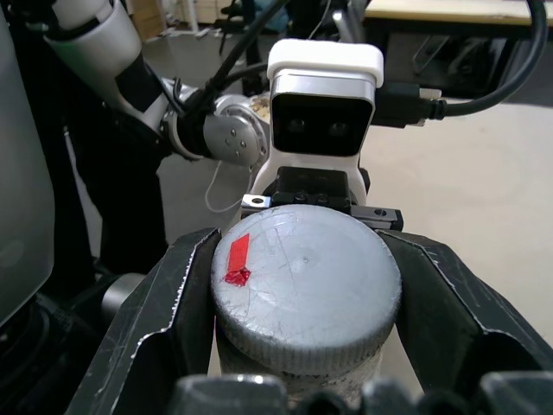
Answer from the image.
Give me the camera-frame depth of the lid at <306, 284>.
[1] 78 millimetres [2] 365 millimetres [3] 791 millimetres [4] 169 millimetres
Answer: [1]
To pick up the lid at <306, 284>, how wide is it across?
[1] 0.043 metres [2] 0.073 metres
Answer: [1]
